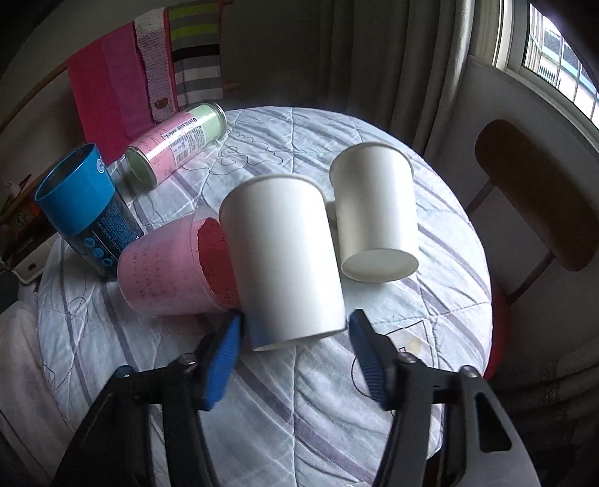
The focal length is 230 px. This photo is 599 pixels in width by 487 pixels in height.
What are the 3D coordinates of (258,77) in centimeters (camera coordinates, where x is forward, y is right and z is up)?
(93.2, -19.5, 94.2)

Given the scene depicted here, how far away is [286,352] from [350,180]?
12.0 centimetres

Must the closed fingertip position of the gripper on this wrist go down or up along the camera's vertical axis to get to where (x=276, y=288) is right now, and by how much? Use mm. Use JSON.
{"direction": "up", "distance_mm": 22}

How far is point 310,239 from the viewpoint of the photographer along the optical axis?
11.1cm

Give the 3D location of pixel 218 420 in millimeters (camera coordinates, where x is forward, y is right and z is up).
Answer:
(107, -46, -98)

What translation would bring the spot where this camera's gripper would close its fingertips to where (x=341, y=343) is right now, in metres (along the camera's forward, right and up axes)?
(0.007, 0.028, -0.018)

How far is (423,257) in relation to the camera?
0.570 ft

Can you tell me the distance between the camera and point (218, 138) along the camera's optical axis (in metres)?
0.28

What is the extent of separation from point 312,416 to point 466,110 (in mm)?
810

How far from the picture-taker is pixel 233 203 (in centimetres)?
11.5

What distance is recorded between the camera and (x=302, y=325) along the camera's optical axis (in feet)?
0.33

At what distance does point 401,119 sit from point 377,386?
2.642 feet

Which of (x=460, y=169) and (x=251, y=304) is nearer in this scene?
(x=251, y=304)

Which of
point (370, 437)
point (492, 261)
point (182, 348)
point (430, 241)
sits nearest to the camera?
point (370, 437)

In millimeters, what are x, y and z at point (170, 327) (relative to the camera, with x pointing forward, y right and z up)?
(142, -88, -50)

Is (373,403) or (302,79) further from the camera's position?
(302,79)

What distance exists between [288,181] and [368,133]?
0.859 ft

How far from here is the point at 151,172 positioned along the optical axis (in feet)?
0.67

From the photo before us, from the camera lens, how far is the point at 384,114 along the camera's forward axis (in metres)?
0.69

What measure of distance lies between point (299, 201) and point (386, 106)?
32.07 inches

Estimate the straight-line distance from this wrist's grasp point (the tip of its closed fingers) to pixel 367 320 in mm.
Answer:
43

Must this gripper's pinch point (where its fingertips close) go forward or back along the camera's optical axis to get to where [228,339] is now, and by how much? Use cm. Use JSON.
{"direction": "back", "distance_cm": 3.6}

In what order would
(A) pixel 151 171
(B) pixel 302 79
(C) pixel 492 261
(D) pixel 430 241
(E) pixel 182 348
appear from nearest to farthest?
(E) pixel 182 348, (D) pixel 430 241, (A) pixel 151 171, (C) pixel 492 261, (B) pixel 302 79

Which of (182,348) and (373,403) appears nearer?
(373,403)

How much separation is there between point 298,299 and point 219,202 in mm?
152

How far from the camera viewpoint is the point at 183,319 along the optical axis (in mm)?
145

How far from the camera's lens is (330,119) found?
1.066 ft
